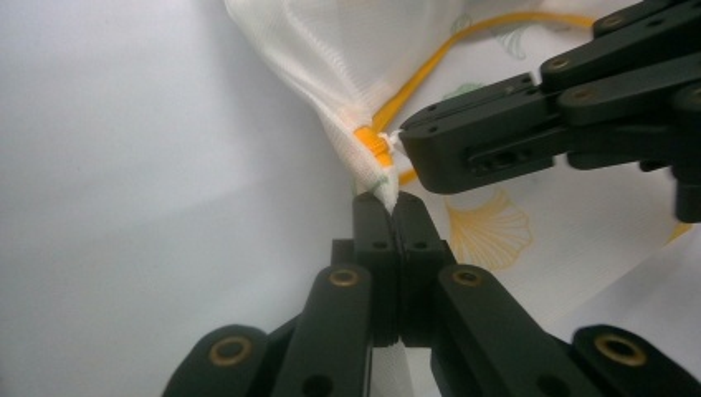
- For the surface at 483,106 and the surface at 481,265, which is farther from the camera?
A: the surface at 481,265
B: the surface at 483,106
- A
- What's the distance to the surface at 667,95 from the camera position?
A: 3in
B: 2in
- A
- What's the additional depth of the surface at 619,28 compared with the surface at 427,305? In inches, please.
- 1in
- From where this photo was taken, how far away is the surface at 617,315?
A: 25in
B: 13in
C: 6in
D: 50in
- C
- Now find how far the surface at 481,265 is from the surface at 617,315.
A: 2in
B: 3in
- B
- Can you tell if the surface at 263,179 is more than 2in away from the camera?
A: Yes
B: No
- A
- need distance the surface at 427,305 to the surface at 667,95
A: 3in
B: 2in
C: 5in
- A
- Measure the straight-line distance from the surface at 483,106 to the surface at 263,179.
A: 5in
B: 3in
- B
